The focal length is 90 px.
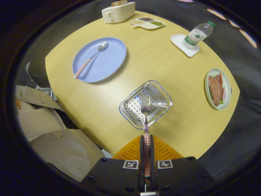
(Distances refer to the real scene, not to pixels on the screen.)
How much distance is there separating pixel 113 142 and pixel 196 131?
0.33 meters

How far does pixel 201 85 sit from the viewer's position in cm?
26.6

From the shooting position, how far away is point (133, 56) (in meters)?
0.29

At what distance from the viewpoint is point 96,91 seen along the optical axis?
293mm

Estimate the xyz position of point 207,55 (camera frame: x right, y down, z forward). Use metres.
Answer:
(0.367, -0.262, 0.266)

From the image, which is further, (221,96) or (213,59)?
(213,59)

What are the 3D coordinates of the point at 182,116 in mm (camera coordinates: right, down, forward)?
(179, 74, 268)

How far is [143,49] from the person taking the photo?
0.950 ft

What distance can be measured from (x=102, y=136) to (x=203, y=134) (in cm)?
41.6

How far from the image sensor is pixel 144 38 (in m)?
0.29

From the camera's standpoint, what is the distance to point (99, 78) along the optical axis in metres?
0.28

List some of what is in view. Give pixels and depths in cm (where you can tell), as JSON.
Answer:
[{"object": "fork", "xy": [146, 120]}, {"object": "wire cutlery holder", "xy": [133, 106]}, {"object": "blue plate", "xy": [99, 59], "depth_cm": 29.1}]

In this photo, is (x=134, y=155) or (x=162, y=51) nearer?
(x=134, y=155)

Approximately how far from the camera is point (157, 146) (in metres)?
0.10

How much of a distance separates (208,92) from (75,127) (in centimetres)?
55.2

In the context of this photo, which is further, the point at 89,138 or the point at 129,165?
the point at 89,138

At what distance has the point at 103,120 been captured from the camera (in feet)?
0.94

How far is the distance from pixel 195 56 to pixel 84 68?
45.3 cm
